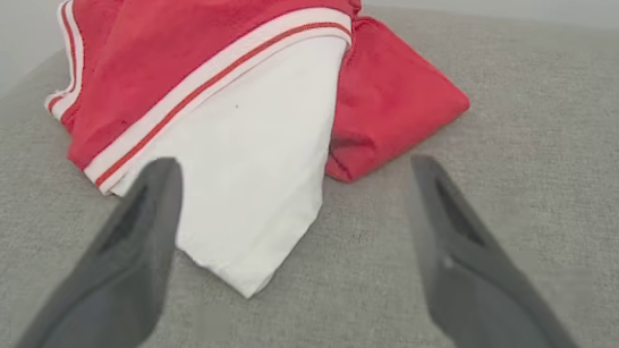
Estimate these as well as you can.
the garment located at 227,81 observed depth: 274 mm
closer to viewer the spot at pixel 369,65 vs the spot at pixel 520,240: The spot at pixel 520,240
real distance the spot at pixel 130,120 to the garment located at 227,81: 55 mm
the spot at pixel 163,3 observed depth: 281 mm
